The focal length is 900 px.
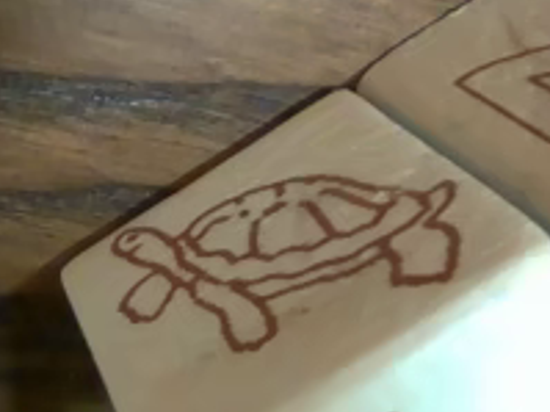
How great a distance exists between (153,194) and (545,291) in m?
0.034

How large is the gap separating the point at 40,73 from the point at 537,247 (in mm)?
39

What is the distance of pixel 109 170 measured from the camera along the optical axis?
7.8 centimetres

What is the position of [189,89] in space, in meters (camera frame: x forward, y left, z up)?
(0.078, 0.008, 0.010)

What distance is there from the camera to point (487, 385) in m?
0.066

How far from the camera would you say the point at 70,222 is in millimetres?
79

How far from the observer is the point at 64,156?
0.076m

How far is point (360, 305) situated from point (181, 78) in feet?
0.083

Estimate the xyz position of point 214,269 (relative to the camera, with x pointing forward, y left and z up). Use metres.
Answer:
(0.073, 0.005, -0.005)

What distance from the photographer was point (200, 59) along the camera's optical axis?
3.03 inches

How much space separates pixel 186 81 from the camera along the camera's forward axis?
7.7cm

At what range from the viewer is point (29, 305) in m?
0.081

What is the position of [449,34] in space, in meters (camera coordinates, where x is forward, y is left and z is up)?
(0.084, -0.015, 0.015)

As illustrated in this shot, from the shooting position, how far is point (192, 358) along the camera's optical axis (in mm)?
67

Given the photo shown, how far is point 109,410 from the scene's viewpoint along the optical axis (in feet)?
0.299
